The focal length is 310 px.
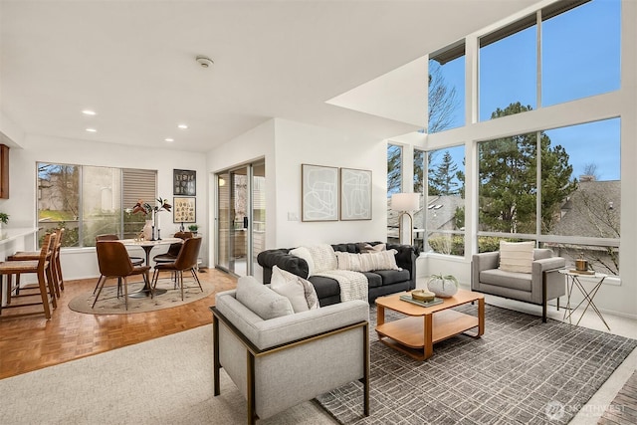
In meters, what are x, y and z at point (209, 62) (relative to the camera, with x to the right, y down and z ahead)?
(-0.92, -1.27, 2.63)

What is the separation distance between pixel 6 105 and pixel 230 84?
289 centimetres

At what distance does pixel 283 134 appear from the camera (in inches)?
167

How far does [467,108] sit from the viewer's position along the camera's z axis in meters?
5.37

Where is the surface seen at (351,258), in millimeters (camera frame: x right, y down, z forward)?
(446, 613, 4152)

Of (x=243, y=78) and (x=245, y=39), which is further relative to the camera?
(x=243, y=78)

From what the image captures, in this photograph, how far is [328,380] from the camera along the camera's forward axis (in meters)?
1.78

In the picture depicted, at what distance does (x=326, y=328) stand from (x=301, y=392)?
354 mm

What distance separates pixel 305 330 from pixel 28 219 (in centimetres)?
584

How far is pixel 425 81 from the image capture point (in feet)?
14.8

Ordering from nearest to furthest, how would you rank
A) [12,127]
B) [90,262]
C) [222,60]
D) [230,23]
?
[230,23]
[222,60]
[12,127]
[90,262]

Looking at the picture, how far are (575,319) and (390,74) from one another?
3.68 m

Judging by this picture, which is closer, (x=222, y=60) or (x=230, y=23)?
(x=230, y=23)

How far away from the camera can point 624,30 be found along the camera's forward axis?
3754 millimetres

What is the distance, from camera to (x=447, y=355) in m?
2.69

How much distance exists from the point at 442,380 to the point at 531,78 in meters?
4.67

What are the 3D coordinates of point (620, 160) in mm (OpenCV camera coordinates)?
(3676, -630, 3773)

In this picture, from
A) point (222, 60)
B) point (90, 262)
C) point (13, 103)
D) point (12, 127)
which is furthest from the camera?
point (90, 262)

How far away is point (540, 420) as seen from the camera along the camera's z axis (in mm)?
1877

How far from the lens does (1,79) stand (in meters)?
2.96

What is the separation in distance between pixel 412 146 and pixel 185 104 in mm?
4011

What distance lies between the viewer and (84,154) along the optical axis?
5609 mm
